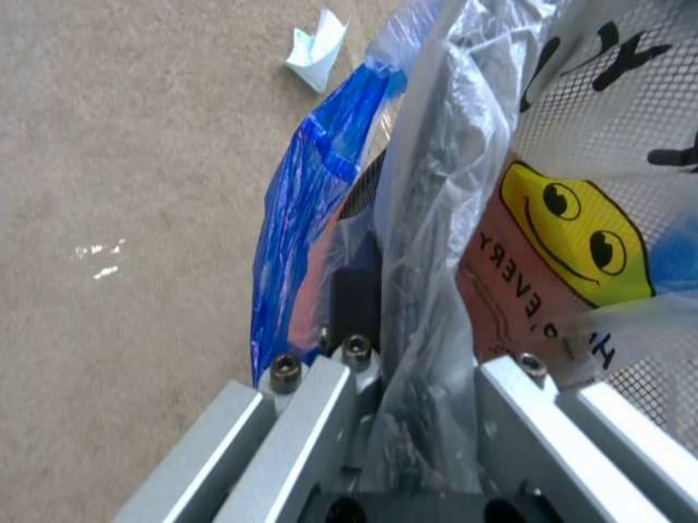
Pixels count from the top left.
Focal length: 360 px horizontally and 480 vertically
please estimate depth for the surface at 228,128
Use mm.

Around 494 millimetres.

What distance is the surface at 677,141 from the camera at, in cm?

14.1 centimetres from the camera.

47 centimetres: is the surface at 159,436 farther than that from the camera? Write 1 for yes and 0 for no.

0

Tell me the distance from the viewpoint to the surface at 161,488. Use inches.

Around 2.5 inches.

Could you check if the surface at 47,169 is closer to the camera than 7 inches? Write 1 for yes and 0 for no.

0

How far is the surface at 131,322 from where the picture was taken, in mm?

Its depth is about 387 millimetres.

